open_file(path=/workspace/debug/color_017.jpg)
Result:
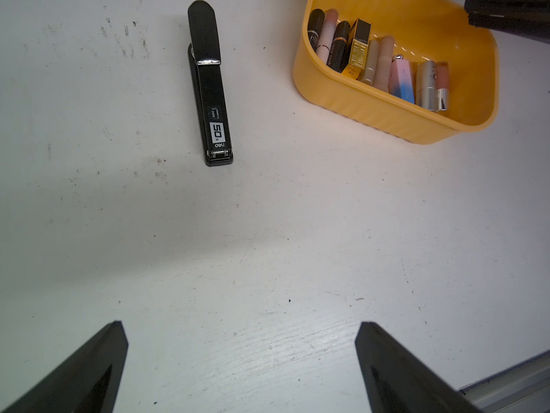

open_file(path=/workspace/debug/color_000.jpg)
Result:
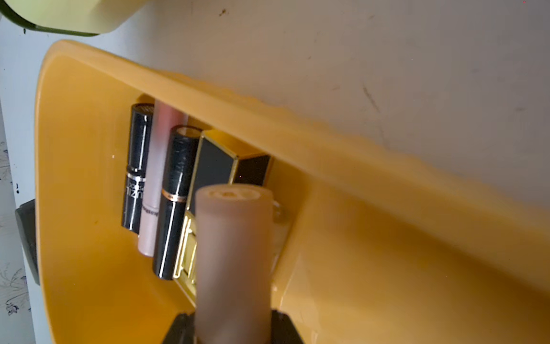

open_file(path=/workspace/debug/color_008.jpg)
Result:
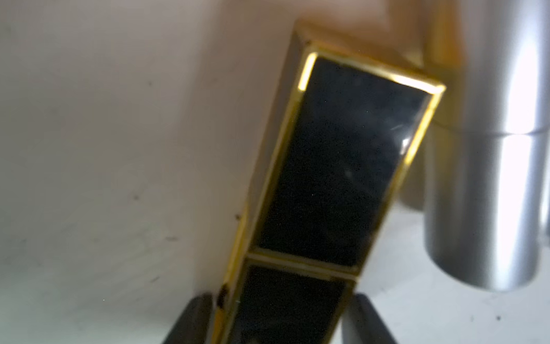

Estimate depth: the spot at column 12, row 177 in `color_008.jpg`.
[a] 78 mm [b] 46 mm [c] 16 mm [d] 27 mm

[a] 78 mm

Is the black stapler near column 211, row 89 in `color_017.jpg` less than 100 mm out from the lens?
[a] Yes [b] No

[b] No

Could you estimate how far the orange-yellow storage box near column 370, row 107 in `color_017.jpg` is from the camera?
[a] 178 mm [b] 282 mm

[b] 282 mm

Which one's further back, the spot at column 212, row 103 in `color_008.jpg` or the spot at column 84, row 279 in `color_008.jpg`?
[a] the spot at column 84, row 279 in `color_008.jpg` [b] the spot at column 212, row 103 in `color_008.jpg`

[a] the spot at column 84, row 279 in `color_008.jpg`

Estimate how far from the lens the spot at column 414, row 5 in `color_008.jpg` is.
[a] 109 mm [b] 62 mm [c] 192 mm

[b] 62 mm

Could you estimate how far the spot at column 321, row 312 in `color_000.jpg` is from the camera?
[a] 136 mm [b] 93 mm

[a] 136 mm

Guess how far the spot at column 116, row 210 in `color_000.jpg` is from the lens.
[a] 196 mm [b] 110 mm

[a] 196 mm

